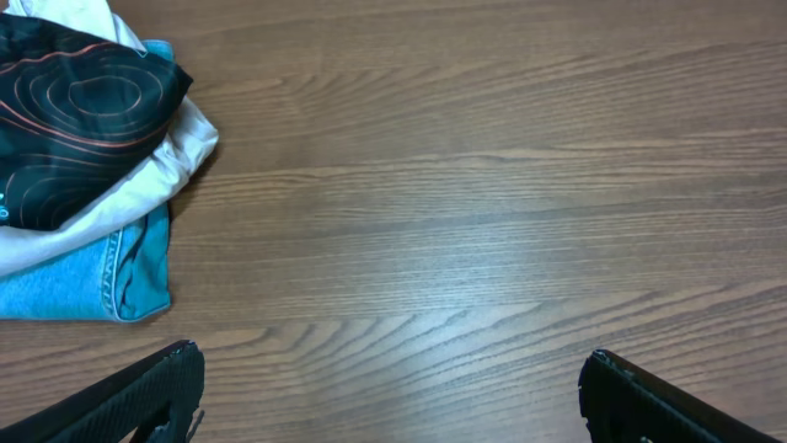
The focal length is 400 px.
Viewed through the wrist-mounted camera, the dark fabric at (91, 92) is displaced vertically from the gripper's boresight by 2.7 centimeters up.
The cloth at (102, 283) lies roughly 34.5 centimeters from the fingertips.
From the hand's current position, the dark fabric at (91, 92) is to the left.
